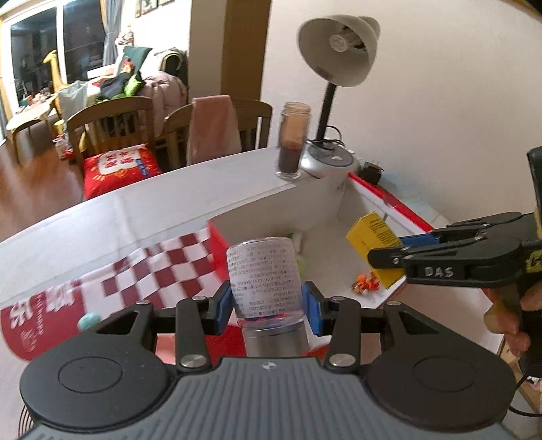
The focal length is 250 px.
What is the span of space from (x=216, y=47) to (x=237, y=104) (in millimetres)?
1189

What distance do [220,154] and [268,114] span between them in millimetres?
258

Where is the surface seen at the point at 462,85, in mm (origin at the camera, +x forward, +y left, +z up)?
(422, -495, 356)

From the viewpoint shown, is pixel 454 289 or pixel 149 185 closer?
pixel 454 289

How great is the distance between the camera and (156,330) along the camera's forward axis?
8.8cm

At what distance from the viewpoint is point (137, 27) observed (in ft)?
8.319

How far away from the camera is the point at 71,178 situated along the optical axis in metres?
1.664

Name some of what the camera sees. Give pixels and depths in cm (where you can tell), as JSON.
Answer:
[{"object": "open red-and-white box", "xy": [325, 196], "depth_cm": 44.3}, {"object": "white printed label", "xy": [264, 274], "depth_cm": 12.8}, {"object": "desk lamp", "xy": [334, 149], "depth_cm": 66.9}, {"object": "yellow carton", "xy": [376, 243]}]

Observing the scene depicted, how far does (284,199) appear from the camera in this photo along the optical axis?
0.386m

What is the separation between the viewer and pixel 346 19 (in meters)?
0.283

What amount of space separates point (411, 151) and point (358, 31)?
1.520 ft

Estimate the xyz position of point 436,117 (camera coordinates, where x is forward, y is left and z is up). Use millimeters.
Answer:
(529, -457, 293)

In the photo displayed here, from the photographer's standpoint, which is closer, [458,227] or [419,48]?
[458,227]

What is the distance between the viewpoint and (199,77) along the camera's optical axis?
172.6cm

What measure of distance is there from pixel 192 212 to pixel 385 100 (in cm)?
63.1

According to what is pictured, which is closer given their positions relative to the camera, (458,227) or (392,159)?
(458,227)

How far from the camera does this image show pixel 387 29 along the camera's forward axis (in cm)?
50.9

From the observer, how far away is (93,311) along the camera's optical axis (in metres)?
0.302
